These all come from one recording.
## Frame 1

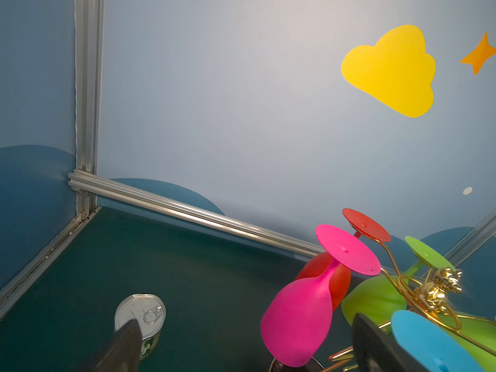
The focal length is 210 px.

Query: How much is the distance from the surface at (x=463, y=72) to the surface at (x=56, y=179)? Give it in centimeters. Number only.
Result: 90.5
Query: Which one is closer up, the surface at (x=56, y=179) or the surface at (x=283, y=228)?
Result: surface at (x=56, y=179)
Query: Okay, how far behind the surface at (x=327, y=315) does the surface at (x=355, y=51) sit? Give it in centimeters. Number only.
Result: 23.2
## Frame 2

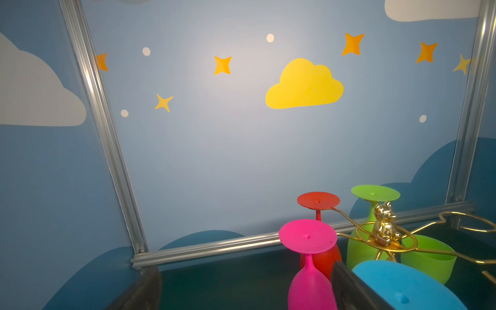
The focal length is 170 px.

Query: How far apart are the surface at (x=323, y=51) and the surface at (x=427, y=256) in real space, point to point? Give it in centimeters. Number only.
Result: 54.9
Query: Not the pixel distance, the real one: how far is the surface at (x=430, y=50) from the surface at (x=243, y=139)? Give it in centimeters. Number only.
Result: 63.5
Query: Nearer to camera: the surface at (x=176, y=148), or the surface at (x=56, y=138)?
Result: surface at (x=56, y=138)
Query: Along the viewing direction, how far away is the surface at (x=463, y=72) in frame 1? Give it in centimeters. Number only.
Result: 49.7
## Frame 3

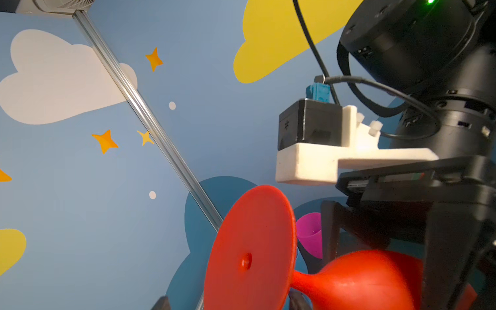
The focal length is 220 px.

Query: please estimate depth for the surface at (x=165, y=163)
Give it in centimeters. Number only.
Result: 74.9
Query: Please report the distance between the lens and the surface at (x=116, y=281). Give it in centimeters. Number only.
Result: 46.4
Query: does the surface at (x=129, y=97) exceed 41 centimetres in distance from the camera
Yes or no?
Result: yes
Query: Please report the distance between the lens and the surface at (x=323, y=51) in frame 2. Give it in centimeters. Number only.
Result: 51.5
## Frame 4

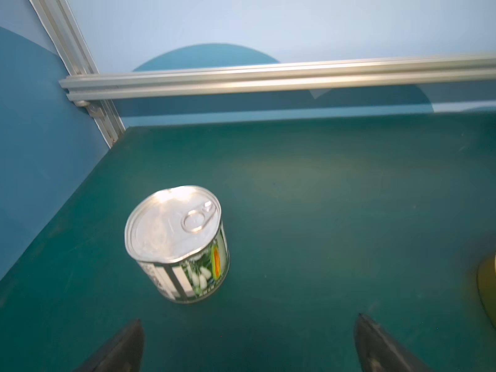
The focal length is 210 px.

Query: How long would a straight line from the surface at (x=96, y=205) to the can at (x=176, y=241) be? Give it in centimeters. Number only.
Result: 18.2
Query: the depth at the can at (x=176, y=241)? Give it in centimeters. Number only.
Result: 14.1
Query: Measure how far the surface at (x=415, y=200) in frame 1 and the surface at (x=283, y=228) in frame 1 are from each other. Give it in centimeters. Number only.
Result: 40.7
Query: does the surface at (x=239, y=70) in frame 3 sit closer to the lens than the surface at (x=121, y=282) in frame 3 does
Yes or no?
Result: no
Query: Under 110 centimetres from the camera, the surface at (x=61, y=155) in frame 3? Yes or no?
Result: yes
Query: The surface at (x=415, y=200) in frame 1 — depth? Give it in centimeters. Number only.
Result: 64.2
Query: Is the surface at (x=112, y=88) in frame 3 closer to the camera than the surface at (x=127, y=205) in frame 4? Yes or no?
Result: no
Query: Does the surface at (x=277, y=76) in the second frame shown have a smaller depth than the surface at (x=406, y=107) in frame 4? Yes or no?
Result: no
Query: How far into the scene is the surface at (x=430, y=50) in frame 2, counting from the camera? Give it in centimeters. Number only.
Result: 54.5
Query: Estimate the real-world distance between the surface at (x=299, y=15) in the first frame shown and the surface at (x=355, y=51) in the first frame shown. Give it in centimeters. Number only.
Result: 13.6
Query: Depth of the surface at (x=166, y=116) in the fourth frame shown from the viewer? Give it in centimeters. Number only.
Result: 41.3
